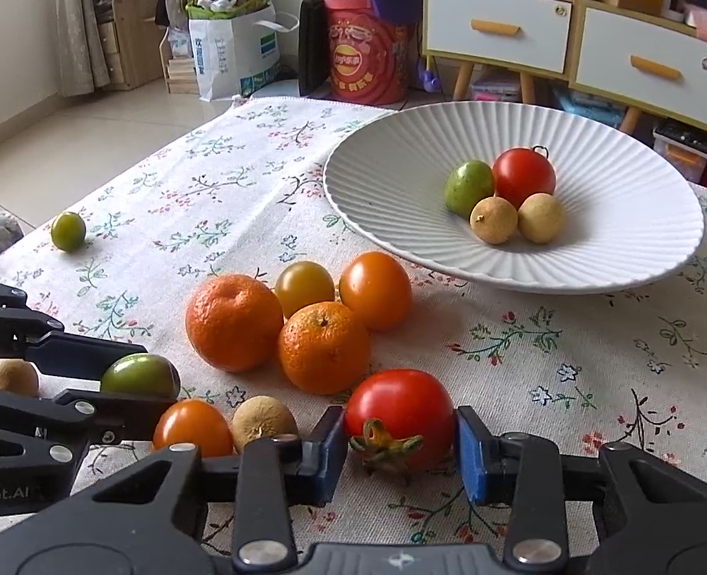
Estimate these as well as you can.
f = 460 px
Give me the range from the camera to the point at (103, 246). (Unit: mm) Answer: 288 mm
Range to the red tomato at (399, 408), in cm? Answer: 12.7 cm
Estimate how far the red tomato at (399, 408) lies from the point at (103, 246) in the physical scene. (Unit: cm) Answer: 25.5 cm
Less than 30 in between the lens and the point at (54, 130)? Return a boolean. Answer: False
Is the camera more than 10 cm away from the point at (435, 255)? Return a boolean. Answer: True
